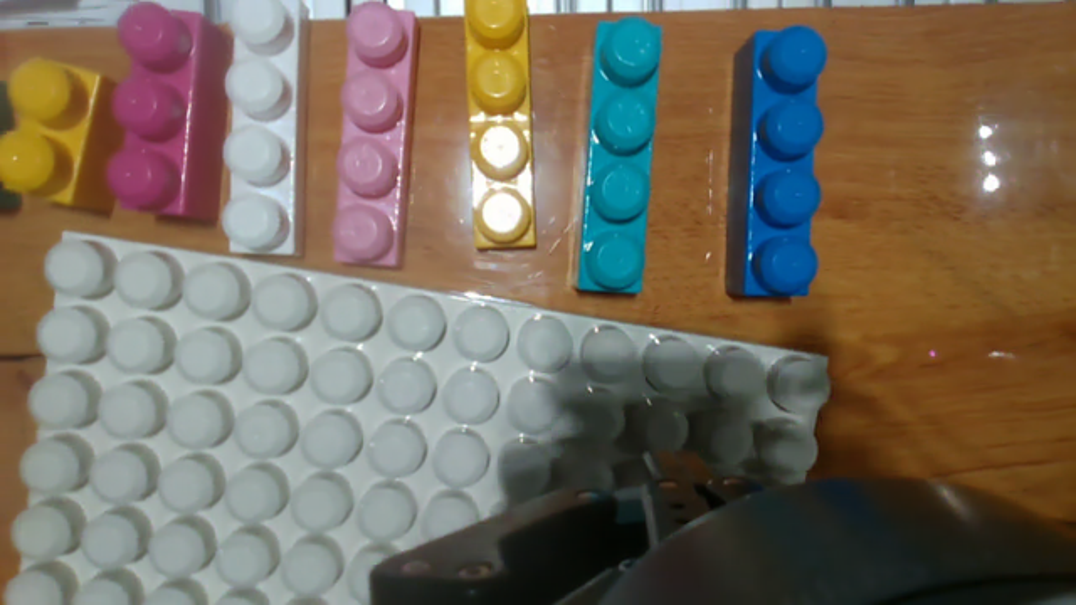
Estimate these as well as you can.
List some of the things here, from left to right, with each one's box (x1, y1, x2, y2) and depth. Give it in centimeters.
- yellow toy block: [0, 59, 123, 212]; 35.4 cm
- blue toy block: [0, 81, 20, 210]; 38.1 cm
- white building block baseplate: [5, 234, 829, 605]; 37.5 cm
- light pink toy block: [108, 2, 230, 222]; 34.5 cm
- white toy block: [222, 0, 308, 255]; 35.7 cm
- light pink toy block: [333, 2, 419, 267]; 35.9 cm
- yellow toy block: [466, 0, 536, 249]; 35.9 cm
- blue toy block: [577, 17, 661, 294]; 34.1 cm
- blue toy block: [726, 25, 827, 297]; 34.8 cm

